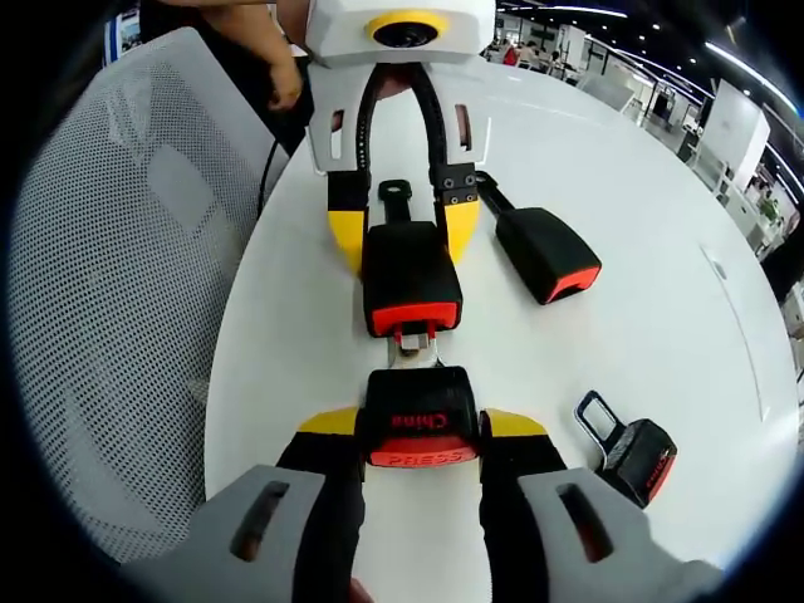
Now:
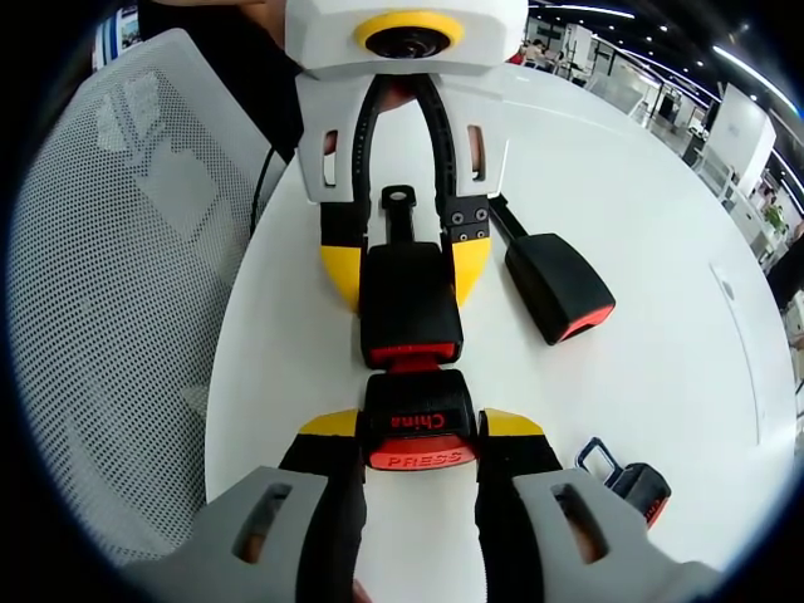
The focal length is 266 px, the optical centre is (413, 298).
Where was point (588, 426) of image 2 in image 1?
[585, 379]
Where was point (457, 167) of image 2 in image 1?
[447, 139]
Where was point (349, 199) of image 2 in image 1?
[354, 168]
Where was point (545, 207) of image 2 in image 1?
[533, 189]
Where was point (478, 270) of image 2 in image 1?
[469, 230]
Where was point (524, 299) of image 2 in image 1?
[515, 265]
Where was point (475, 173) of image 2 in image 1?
[463, 146]
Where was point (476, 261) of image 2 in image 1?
[467, 222]
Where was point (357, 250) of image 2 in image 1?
[360, 214]
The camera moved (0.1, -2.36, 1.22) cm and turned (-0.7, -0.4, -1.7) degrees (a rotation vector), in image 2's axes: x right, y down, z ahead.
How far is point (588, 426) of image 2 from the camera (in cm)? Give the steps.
Same point in image 1: (585, 379)
Lens distortion: too large to triangulate
Estimated depth ~ 12.2 cm
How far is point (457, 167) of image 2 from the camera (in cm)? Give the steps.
Same point in image 1: (447, 139)
Lens distortion: too large to triangulate
Estimated depth ~ 10.8 cm
